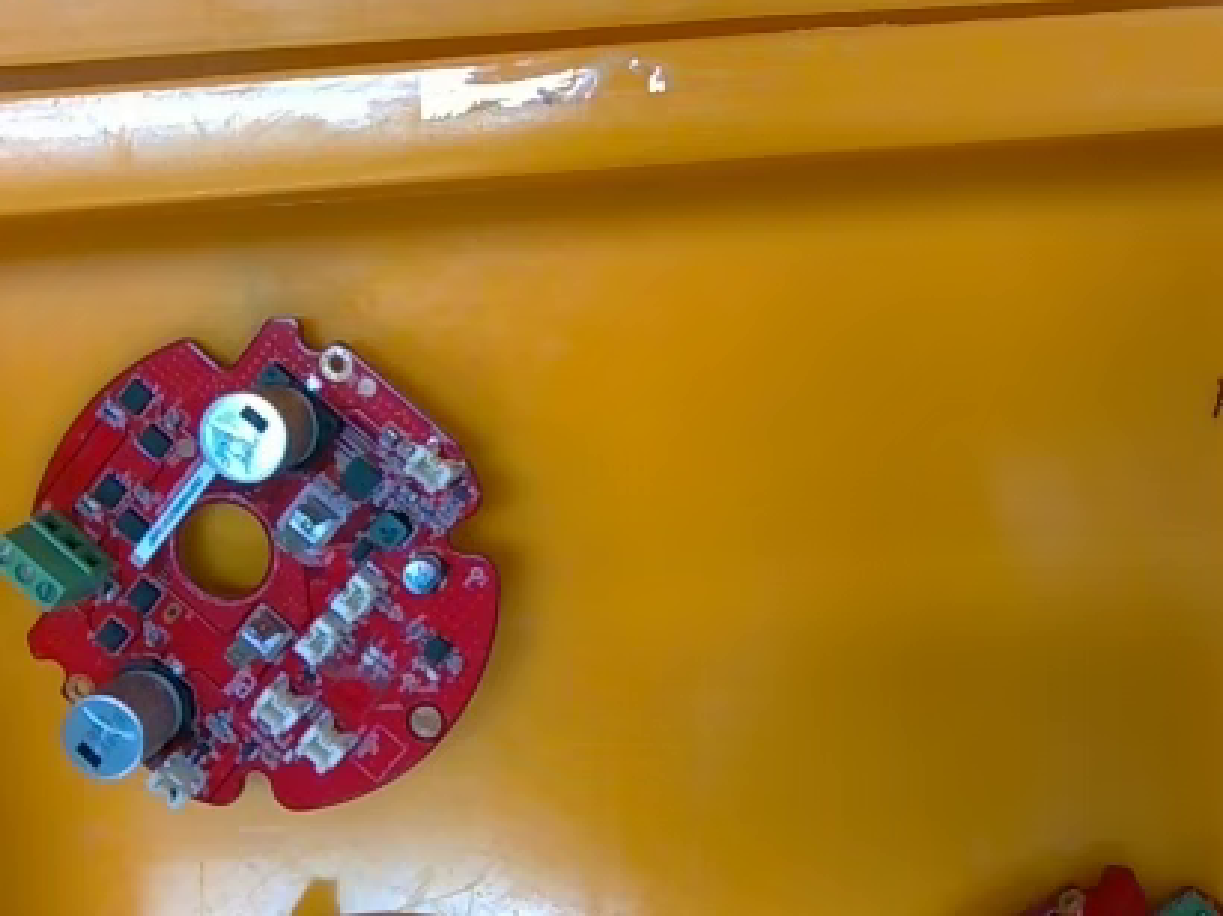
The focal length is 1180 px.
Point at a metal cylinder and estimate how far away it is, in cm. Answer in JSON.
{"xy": [132, 717], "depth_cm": 20.9}
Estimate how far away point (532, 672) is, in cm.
23.7
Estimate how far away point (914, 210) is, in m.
0.216
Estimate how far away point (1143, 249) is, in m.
0.220
